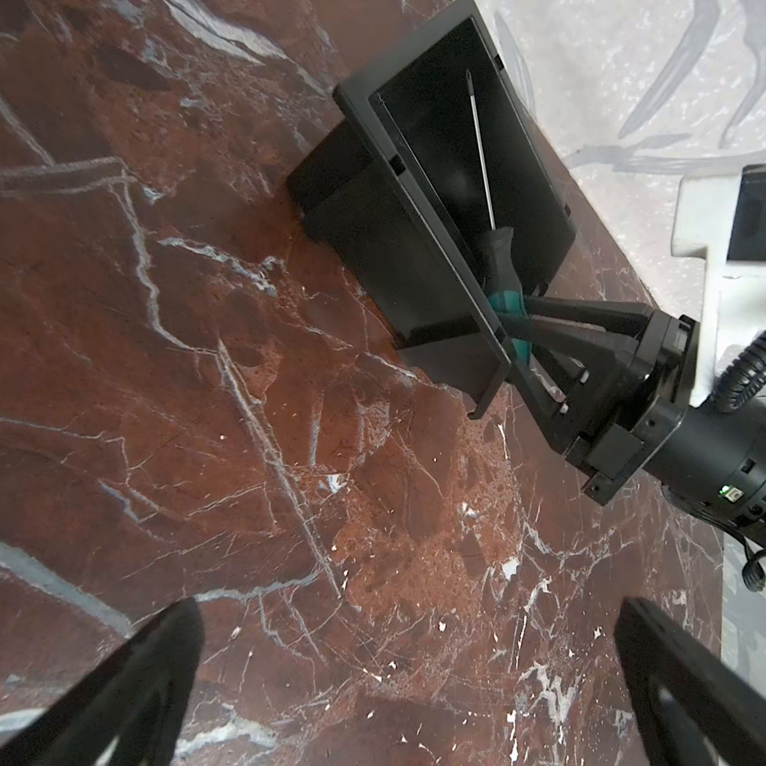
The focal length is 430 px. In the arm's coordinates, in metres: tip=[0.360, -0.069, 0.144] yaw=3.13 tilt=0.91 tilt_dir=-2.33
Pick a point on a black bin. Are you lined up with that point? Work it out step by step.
Black bin: pixel (387, 189)
Spot straight below the gripper: (205, 539)
Error right in the picture ≈ 0.046 m
Error up in the picture ≈ 0.145 m
Picture right, in the arm's axes = (cos(yaw), sin(yaw)) = (cos(3.13), sin(3.13)) = (-1.000, 0.012)
Picture up, in the arm's axes = (-sin(yaw), cos(yaw)) = (-0.012, -1.000)
Move = error right · picture right + error up · picture up = 0.046 · (-1.000, 0.012) + 0.145 · (-0.012, -1.000) = (-0.048, -0.144) m
New position = tip + move = (0.360, -0.069) + (-0.048, -0.144) = (0.312, -0.213) m
Length of the move = √((-0.048)² + (-0.144)²) = 0.152 m
Lined up (within 0.02 m)? 0.152 ≥ 0.02, so no
